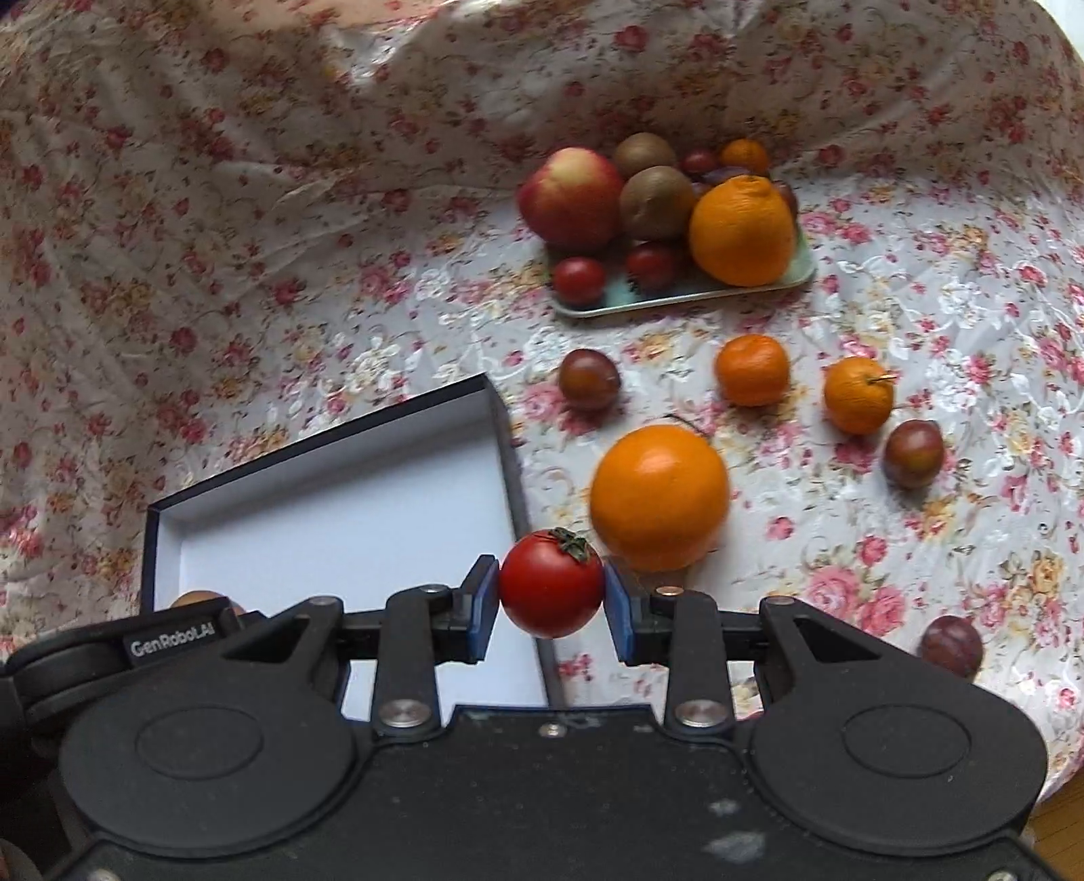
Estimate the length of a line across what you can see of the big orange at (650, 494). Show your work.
Real size ≈ 5.9 cm
Endpoints: (596, 472), (721, 523)
Apparent size = sqrt((721 - 596)^2 + (523 - 472)^2) = 135 px
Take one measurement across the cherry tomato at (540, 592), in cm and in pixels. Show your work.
Real size ≈ 2.9 cm
Endpoints: (512, 622), (589, 544)
Apparent size = sqrt((589 - 512)^2 + (622 - 544)^2) = 110 px
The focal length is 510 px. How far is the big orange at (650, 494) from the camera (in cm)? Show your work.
Distance from the camera = focal length * real size / apparent size = 510 * 5.9 / 135 = 22.3 cm
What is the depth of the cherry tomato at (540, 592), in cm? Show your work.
Distance from the camera = focal length * real size / apparent size = 510 * 2.9 / 110 = 13.4 cm
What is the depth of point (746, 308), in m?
0.297
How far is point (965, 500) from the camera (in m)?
0.208
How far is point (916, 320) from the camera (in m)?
0.257
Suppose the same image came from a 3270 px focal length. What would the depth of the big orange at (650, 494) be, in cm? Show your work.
Distance from the camera = focal length * real size / apparent size = 3270 * 5.9 / 135 = 142.9 cm
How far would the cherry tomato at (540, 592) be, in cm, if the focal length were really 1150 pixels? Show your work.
Distance from the camera = focal length * real size / apparent size = 1150 * 2.9 / 110 = 30.3 cm
